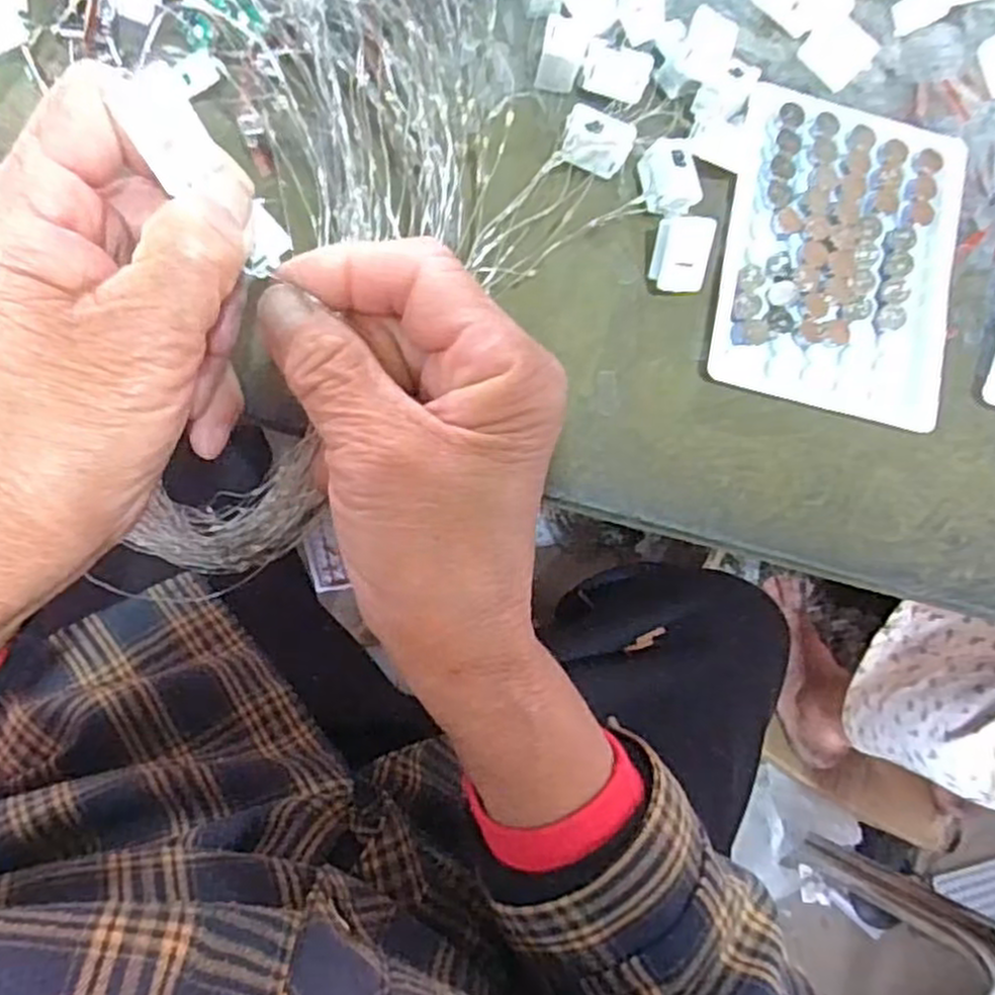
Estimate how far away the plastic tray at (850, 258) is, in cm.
32.2
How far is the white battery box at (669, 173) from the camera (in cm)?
31.3
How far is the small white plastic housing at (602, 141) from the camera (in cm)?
30.9
